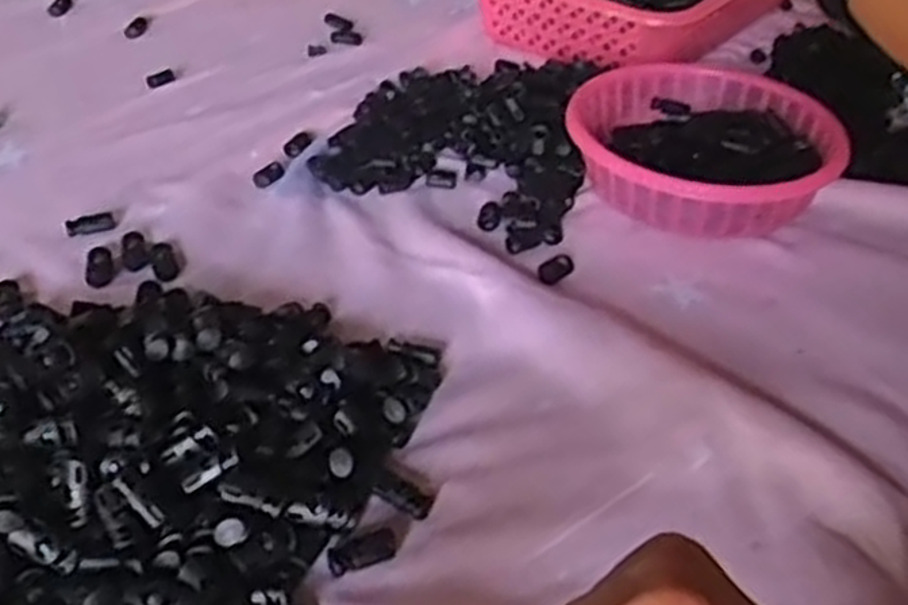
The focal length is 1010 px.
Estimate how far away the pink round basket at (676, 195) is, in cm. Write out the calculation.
Edges: (566, 121), (849, 164)
Physical size ≈ 18.8 cm
Apparent size = √((849 − 566)² + (164 − 121)²) = 286 px
Distance = focal length × physical size / apparent size = 1010 × 18.8 / 286 = 66.4 cm
